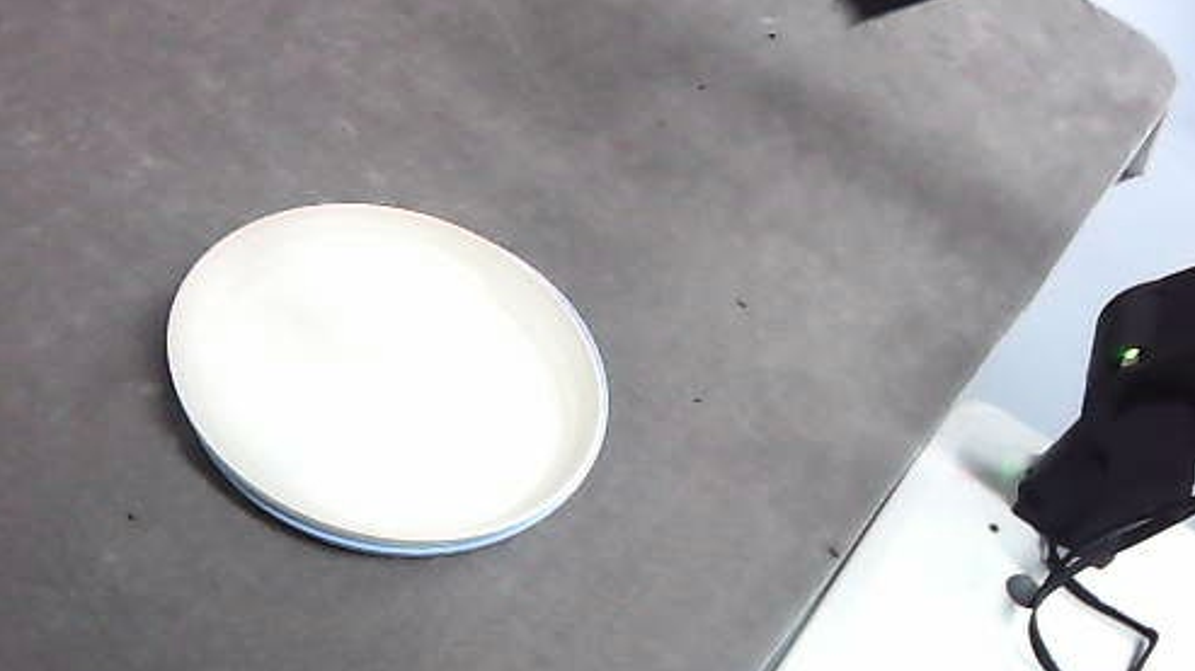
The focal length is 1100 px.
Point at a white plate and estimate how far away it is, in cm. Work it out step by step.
Position in the image: (386, 379)
Endpoints: (177, 293), (589, 465)
Size in pixels = sqrt((589 - 177)^2 + (465 - 293)^2) = 446 px
Real size: about 20.6 cm
Distance = focal length * real size / size in pixels = 1100 * 20.6 / 446 = 50.8 cm
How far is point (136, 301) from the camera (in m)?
0.539
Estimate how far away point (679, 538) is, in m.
0.536
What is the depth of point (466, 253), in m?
0.576
